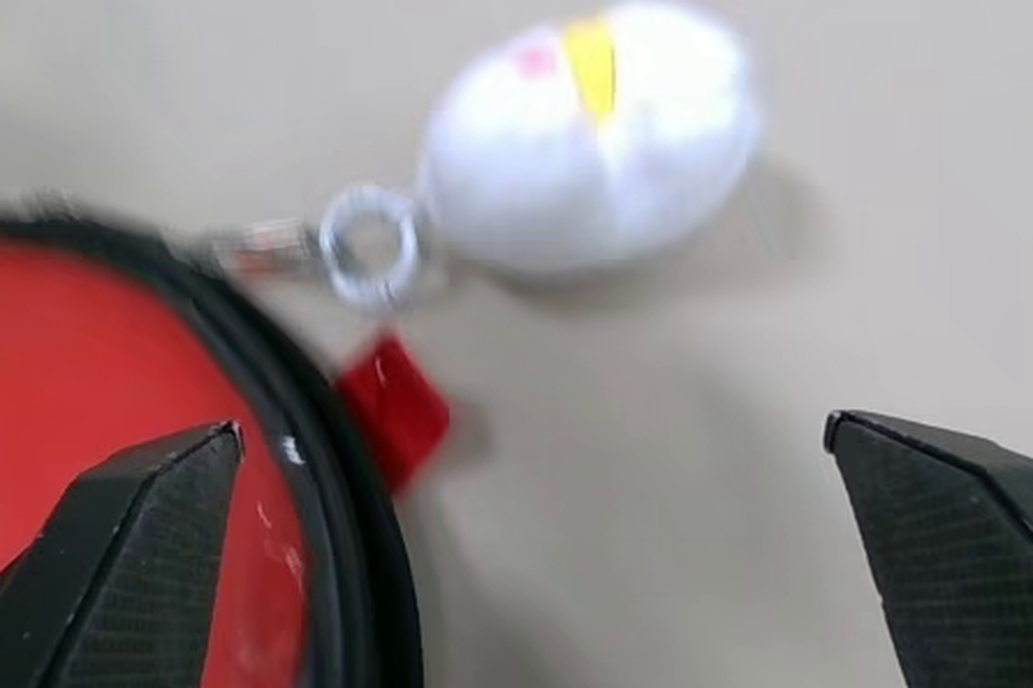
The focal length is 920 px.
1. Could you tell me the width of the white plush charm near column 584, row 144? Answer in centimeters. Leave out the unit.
6.4
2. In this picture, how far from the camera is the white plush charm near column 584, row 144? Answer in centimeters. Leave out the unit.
16.1
